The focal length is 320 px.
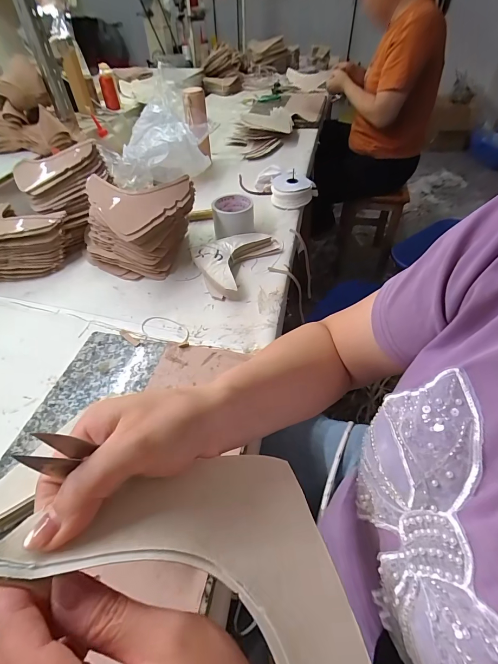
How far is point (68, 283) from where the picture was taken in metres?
0.630

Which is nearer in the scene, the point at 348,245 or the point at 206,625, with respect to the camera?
the point at 206,625

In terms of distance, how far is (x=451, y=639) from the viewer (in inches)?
6.52

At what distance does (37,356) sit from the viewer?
20.07 inches

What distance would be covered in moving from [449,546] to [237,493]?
0.125m

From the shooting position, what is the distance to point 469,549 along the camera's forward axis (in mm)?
182

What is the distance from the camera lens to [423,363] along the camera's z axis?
0.252 meters

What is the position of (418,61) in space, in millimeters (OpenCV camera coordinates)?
(567, -912, 1128)

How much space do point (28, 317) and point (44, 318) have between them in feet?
0.108

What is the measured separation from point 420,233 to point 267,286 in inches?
55.57

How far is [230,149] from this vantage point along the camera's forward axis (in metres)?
1.133

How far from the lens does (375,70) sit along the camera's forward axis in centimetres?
122.3

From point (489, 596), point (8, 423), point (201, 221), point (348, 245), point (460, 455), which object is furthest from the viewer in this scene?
point (348, 245)

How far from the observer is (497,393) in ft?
0.627

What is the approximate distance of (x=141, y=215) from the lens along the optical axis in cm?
61.9

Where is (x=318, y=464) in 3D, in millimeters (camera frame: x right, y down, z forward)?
(106, 206, 502)

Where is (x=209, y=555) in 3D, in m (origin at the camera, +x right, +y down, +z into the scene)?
(-0.020, 0.112, 0.158)

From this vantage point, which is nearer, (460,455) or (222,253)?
(460,455)

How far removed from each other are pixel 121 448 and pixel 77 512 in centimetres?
3.2

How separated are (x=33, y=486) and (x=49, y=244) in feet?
1.629

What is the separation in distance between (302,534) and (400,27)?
5.061 ft

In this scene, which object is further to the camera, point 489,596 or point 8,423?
point 8,423

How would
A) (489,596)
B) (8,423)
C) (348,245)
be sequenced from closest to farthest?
1. (489,596)
2. (8,423)
3. (348,245)
